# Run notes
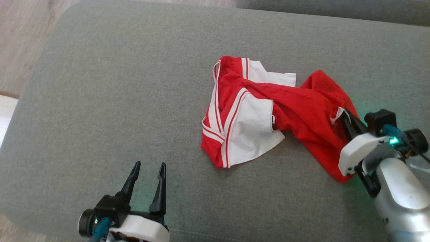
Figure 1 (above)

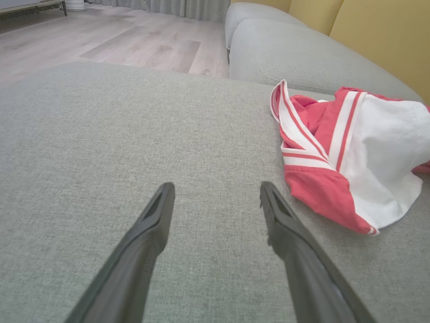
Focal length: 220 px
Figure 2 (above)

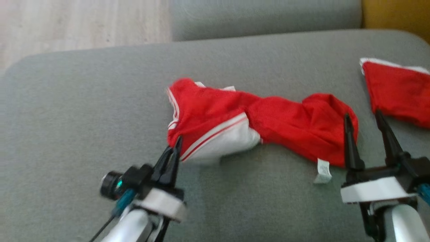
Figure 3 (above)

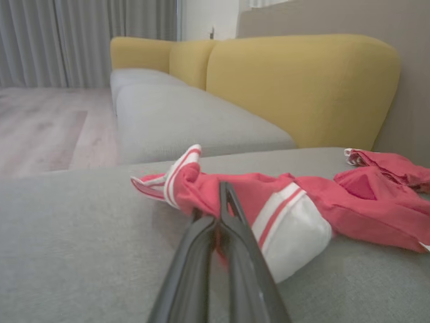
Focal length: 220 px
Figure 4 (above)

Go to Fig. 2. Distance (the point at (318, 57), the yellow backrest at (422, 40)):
0.402 m
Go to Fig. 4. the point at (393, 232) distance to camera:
0.235 m
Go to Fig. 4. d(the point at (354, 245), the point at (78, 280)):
0.295 m
